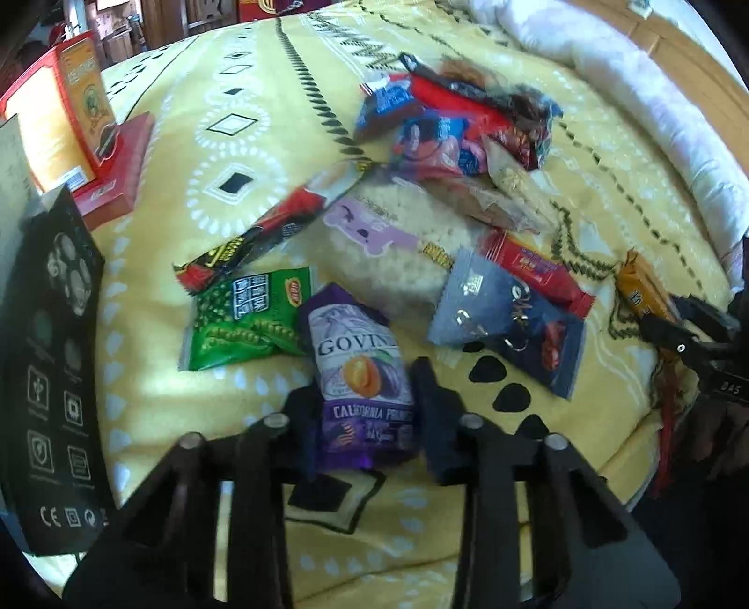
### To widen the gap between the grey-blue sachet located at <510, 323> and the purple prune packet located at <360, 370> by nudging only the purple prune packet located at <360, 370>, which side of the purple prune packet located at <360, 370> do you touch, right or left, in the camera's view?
right

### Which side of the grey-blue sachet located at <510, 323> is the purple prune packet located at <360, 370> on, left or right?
left

